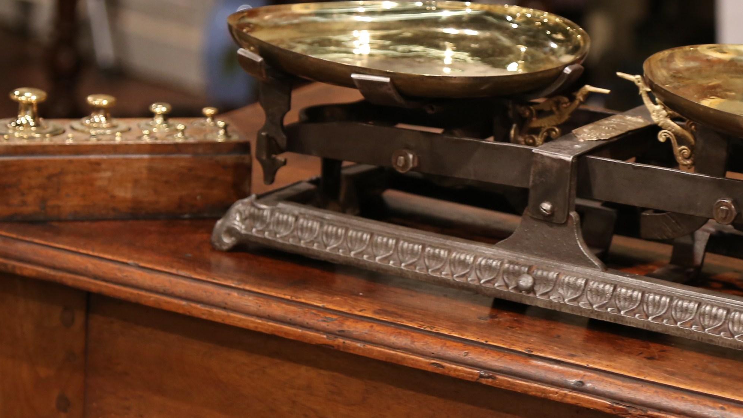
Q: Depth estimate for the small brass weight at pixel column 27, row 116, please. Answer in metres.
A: I'd say 1.73 m.
